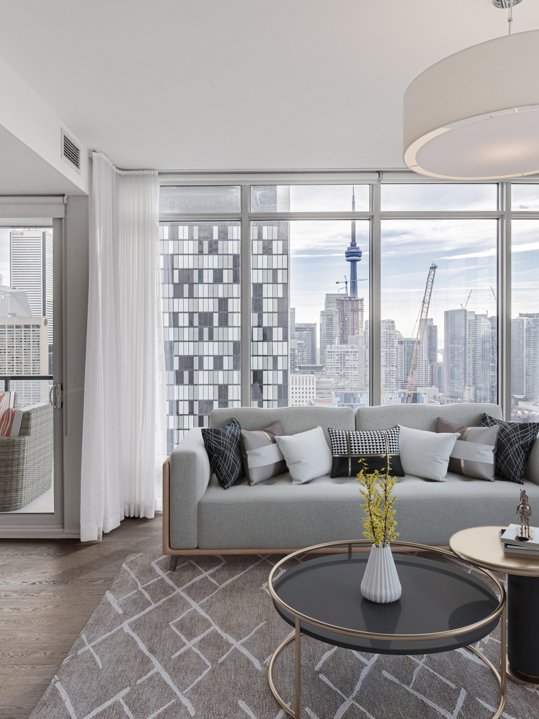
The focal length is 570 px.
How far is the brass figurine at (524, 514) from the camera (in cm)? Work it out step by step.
Opposite edges: (523, 489), (523, 540)
Actual size: about 22.9 cm
Size in pixels = 540 - 489 = 51 px
Depth = focal length * actual size / size in pixels = 570 * 22.9 / 51 = 255.9 cm
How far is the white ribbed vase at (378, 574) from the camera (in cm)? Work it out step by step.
Opposite edges: (380, 546), (380, 603)
Actual size: about 23.2 cm
Size in pixels = 603 - 546 = 57 px
Depth = focal length * actual size / size in pixels = 570 * 23.2 / 57 = 232.0 cm
